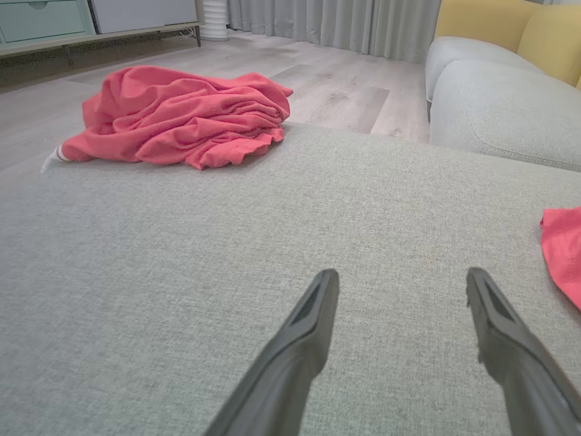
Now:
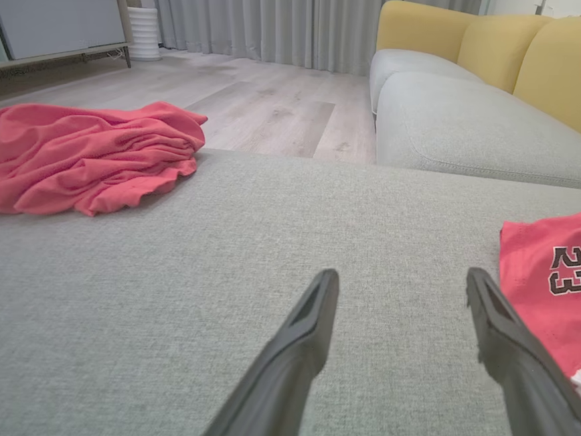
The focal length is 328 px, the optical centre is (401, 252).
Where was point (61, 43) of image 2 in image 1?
[140, 20]
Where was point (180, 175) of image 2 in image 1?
[273, 140]
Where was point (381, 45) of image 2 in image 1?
[439, 33]
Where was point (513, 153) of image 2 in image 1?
[577, 145]
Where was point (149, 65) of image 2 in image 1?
[217, 45]
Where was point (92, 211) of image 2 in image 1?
[201, 165]
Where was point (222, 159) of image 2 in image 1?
[304, 130]
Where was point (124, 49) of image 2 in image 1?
[195, 28]
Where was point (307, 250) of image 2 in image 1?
[391, 215]
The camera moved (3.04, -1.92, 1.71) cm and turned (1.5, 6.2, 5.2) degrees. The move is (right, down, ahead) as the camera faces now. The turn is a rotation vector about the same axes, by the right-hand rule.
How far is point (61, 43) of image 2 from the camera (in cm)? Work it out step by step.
Match in image 1: (140, 20)
Lens distortion: too large to triangulate
Depth ≈ 162.9 cm
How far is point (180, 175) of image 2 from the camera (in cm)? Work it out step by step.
Match in image 1: (273, 140)
Lens distortion: small
Without the rotation = (273, 140) rotated by (-1.5, -6.2, -5.2) degrees = (222, 158)
Shift in x = 222 − 180 = 42 px
Pixels from centre = 222 − 401 = -179 px
Depth = (focal length × move right − pixels from centre × move ahead) ÷ shift = (328 × 3.04 − (-179) × 1.71) ÷ 42 = (997.12 − (-306.09)) ÷ 42 = 1303.21 ÷ 42 = 31.0 cm
